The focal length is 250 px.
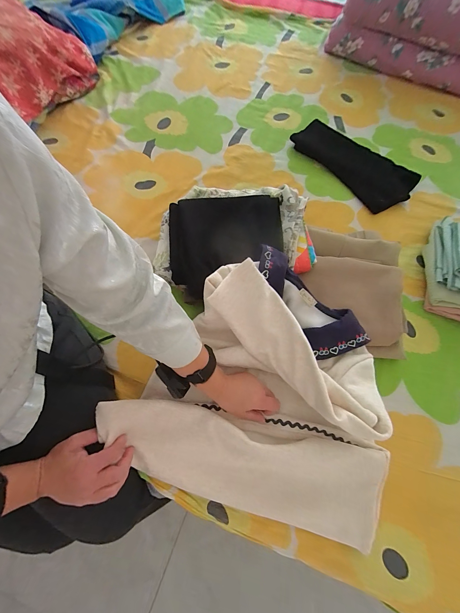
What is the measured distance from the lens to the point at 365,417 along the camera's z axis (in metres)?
0.382

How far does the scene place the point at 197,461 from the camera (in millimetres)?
456

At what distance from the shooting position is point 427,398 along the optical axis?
0.519m

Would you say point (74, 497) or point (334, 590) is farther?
point (334, 590)

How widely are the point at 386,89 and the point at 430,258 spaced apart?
2.419ft

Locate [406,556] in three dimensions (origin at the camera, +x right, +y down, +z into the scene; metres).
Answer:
(0.301, 0.427, 0.433)

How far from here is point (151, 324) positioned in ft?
1.131

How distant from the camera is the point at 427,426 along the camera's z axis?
499 mm

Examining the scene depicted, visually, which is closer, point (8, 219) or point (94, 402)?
point (8, 219)

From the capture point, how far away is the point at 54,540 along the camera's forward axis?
1.661 feet

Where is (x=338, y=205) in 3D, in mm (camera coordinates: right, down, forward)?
(307, -285, 718)

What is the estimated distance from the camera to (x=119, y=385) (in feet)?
1.741

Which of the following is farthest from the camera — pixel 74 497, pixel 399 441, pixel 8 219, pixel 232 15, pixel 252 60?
pixel 232 15

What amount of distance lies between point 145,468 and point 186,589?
2.467 ft

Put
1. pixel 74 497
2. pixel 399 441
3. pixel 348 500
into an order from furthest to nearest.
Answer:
1. pixel 399 441
2. pixel 348 500
3. pixel 74 497

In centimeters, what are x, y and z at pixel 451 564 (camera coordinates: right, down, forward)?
(37.2, 43.4, 42.6)

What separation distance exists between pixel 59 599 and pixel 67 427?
0.910 metres

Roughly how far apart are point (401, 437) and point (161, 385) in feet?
1.582

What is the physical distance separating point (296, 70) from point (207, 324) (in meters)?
1.126

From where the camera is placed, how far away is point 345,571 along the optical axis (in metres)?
0.433

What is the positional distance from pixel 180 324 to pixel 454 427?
1.858ft

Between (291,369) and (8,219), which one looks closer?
(8,219)

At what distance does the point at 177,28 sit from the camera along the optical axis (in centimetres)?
108.9
